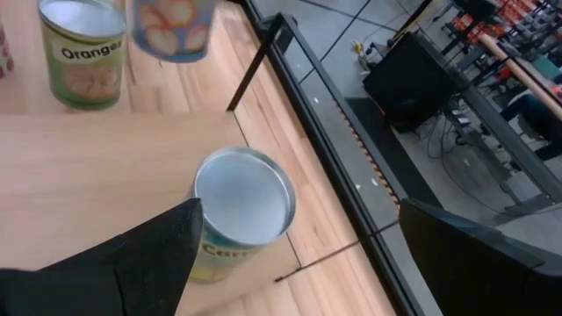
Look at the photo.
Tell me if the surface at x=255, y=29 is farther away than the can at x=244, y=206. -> yep
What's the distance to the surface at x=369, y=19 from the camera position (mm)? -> roughly 3610 millimetres
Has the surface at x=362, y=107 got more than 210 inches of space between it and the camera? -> nope
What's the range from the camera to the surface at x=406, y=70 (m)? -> roughly 2.24 metres
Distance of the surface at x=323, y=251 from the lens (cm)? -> roughly 35 centimetres
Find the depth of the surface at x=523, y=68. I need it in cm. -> roughly 195 centimetres
